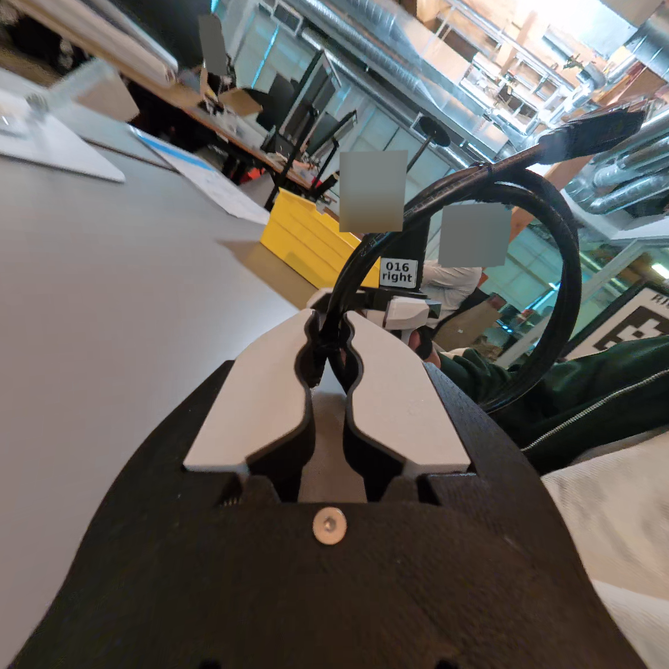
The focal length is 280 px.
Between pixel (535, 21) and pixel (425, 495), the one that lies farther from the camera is pixel (535, 21).
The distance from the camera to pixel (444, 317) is 2.17 meters.
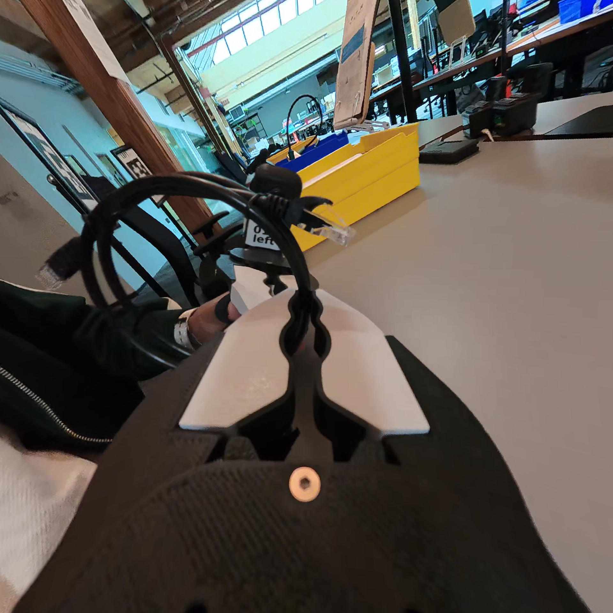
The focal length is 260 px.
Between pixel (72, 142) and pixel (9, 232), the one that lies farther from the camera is pixel (72, 142).
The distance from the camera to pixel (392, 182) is 0.47 meters.
